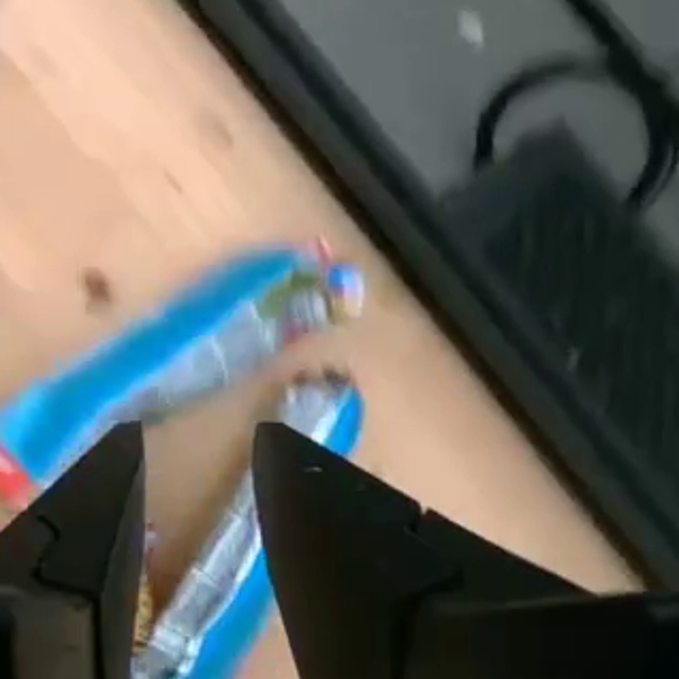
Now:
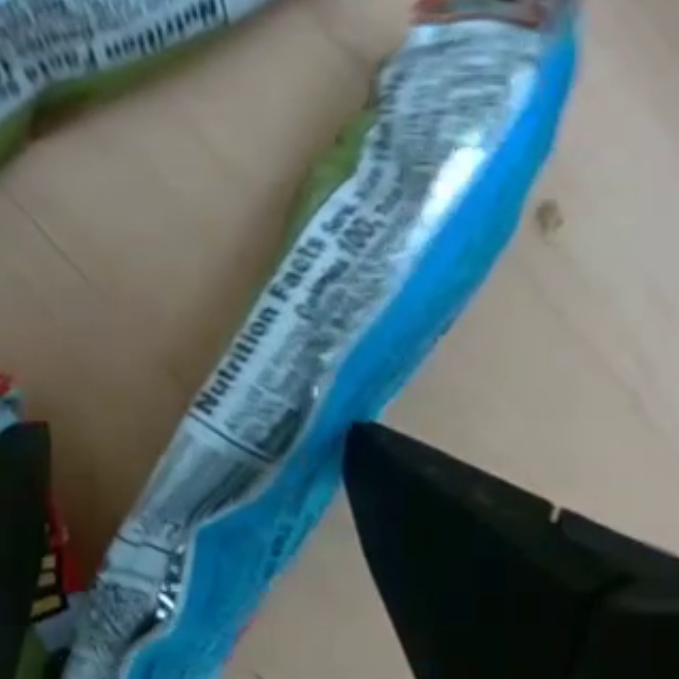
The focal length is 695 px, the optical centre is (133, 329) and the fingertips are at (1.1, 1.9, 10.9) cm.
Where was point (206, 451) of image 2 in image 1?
[202, 583]
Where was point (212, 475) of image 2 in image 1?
[206, 596]
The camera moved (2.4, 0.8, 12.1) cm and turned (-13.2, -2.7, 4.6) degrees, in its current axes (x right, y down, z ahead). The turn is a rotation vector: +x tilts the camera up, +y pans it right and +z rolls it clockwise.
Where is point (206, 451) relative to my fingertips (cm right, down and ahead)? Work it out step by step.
Same point in image 1: (202, 583)
Lens distortion: small
Corrected for the turn = (202, 583) rotated by (13.2, 2.7, -4.6) degrees = (244, 407)
Disparity in y = 407 - 451 = -44 px
Pixels from centre = 407 - 329 = 78 px
Depth = (focal length * move down - pixels from centre * move ahead) / disparity = (695 * 0.8 - 78 * 12.1) / (-44) = (556 - 943.8) / (-44) = -387.8 / (-44) = 8.8 cm
Right of the camera = (x - centre x) * depth / focal length = (206 - 133) * 8.8 / 695 = 0.9 cm
Down from the camera = (y - centre y) * depth / focal length = (451 - 329) * 8.8 / 695 = 1.5 cm
Offset = (right, down, depth) - fingertips = (0.9, 1.5, 8.8) - (1.1, 1.9, 10.9) = (-0.2, -0.4, -2.1) cm
Would closing now pinch that exact spot? maybe
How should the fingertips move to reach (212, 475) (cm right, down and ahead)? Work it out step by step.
Same point in image 1: (206, 596)
Lens distortion: small
Corrected for the turn = (206, 596) rotated by (13.2, 2.7, -4.6) degrees = (248, 418)
Disparity in y = 418 - 475 = -57 px
Pixels from centre = 418 - 329 = 89 px
Depth = (focal length * move down - pixels from centre * move ahead) / disparity = (695 * 0.8 - 89 * 12.1) / (-57) = (556 - 1076.9) / (-57) = -520.9 / (-57) = 9.1 cm
Right of the camera = (x - centre x) * depth / focal length = (212 - 133) * 9.1 / 695 = 1.0 cm
Down from the camera = (y - centre y) * depth / focal length = (475 - 329) * 9.1 / 695 = 1.9 cm
Offset = (right, down, depth) - fingertips = (1.0, 1.9, 9.1) - (1.1, 1.9, 10.9) = (-0.1, 0.0, -1.8) cm
Would closing now pinch that exact spot? yes
